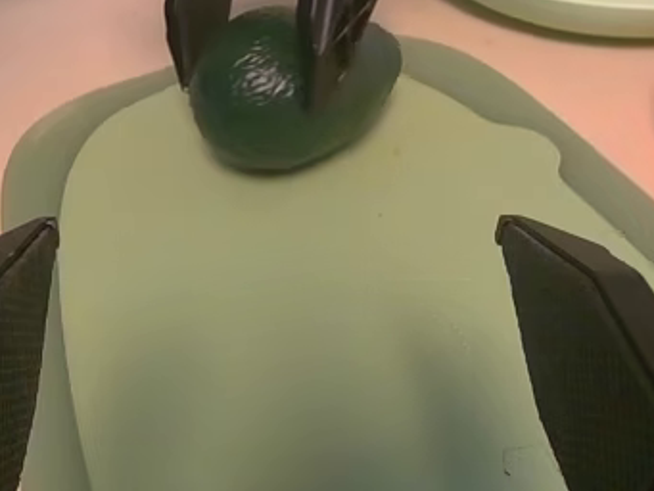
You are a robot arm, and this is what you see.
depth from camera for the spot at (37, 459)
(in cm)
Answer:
It's 19.4 cm away.
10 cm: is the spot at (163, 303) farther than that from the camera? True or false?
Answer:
true
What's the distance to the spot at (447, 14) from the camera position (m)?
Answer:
0.369 m, roughly.
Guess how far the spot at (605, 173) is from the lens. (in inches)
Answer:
Maybe 11.0 in.
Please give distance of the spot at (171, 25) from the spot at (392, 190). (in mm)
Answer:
Straight line: 108 mm.
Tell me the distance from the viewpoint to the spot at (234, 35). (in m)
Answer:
Its depth is about 0.268 m.
